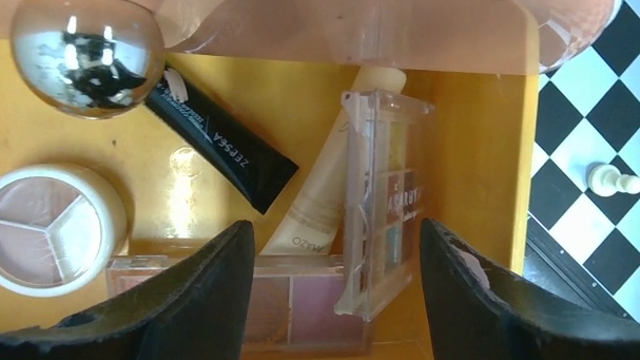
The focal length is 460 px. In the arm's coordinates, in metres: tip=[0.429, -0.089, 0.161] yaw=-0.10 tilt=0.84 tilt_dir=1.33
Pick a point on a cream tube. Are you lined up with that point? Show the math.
Cream tube: at (305, 233)
Spot straight below the gripper: (322, 213)
Offset right in the picture ≈ -0.006 m
Offset up in the picture ≈ -0.009 m
Picture right, in the arm's axes = (cos(yaw), sin(yaw)) = (cos(-0.10), sin(-0.10)) = (0.995, -0.100)
Picture up, in the arm's axes = (-sin(yaw), cos(yaw)) = (0.100, 0.995)
Move = offset right × picture right + offset up × picture up = -0.006 × (0.995, -0.100) + (-0.009) × (0.100, 0.995) = (-0.007, -0.008) m
Target = tip + move = (0.429, -0.089) + (-0.007, -0.008) = (0.422, -0.097) m
Length of the move = √((-0.007)² + (-0.008)²) = 0.011 m
Lined up (within 0.02 m)? 0.011 < 0.02, so yes
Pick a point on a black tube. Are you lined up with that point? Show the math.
Black tube: at (257, 170)
Spot straight below the gripper: (322, 213)
Offset right in the picture ≈ -0.025 m
Offset up in the picture ≈ 0.018 m
Picture right, in the arm's axes = (cos(yaw), sin(yaw)) = (cos(-0.10), sin(-0.10)) = (0.995, -0.100)
Picture up, in the arm's axes = (-sin(yaw), cos(yaw)) = (0.100, 0.995)
Move = offset right × picture right + offset up × picture up = -0.025 × (0.995, -0.100) + 0.018 × (0.100, 0.995) = (-0.023, 0.020) m
Target = tip + move = (0.429, -0.089) + (-0.023, 0.020) = (0.406, -0.069) m
Length of the move = √((-0.023)² + 0.020²) = 0.030 m
Lined up (within 0.02 m)? 0.030 ≥ 0.02, so no
